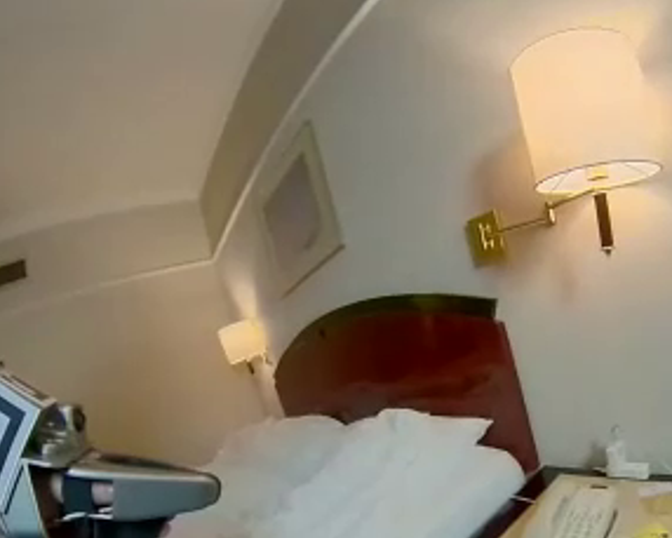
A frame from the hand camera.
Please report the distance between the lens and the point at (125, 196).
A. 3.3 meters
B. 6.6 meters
A
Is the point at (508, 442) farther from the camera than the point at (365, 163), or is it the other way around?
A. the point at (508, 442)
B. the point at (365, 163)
B
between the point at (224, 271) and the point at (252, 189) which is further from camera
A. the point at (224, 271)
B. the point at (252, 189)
A
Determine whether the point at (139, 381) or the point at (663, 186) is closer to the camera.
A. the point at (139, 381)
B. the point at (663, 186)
B
